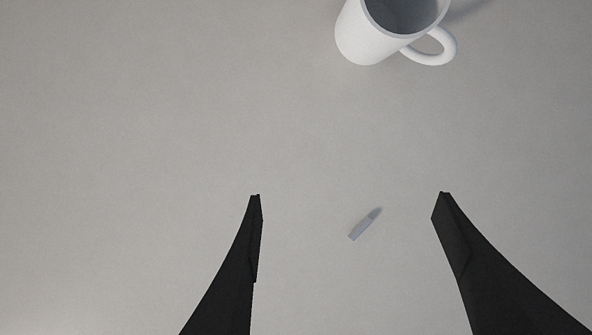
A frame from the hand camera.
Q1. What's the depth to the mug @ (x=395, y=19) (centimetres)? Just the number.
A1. 32.9

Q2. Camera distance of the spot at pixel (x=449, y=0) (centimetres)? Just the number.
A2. 22.9

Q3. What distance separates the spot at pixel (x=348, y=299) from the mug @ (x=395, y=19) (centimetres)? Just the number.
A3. 30.8

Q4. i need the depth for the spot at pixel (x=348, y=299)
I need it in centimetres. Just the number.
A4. 37.6

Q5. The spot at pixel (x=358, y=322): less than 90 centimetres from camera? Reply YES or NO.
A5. YES

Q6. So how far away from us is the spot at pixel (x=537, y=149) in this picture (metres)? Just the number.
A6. 0.359

